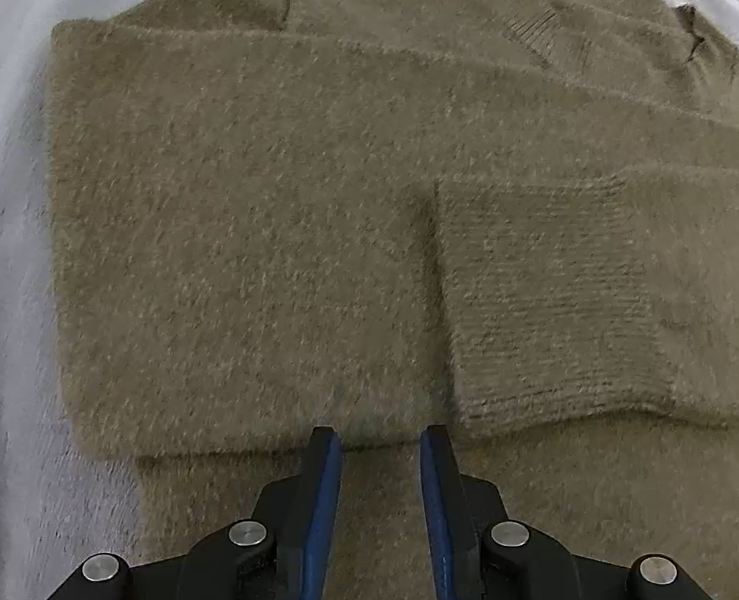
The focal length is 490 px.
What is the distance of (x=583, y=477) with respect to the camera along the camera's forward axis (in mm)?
137

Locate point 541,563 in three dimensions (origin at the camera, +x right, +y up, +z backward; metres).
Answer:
(0.028, -0.043, -0.067)

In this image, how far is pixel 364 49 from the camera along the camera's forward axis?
163 mm

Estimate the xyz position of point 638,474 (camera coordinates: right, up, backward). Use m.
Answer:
(0.092, -0.060, -0.139)

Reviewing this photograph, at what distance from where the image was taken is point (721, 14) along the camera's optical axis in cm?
20.7

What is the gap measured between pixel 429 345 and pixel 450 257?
1.11 inches

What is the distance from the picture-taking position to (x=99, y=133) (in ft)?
0.419

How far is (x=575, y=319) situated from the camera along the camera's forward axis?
5.69 inches

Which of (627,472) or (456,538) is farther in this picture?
(627,472)

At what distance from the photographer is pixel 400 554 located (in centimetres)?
12.4

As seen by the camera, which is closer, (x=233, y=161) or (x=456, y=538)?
(x=456, y=538)

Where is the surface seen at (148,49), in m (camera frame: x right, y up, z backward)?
(-0.077, 0.087, -0.139)

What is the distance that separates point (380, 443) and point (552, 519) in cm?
6.1

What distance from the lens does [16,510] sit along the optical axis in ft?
0.385

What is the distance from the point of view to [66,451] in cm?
12.5

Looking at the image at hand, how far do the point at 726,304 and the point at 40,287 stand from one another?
0.828 ft

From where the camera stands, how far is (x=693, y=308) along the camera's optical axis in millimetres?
151

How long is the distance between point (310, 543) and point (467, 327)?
3.29 inches

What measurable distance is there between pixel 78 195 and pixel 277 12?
4.17 inches

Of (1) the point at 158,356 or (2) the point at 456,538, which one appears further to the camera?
(1) the point at 158,356

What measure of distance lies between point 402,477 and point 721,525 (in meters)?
0.133
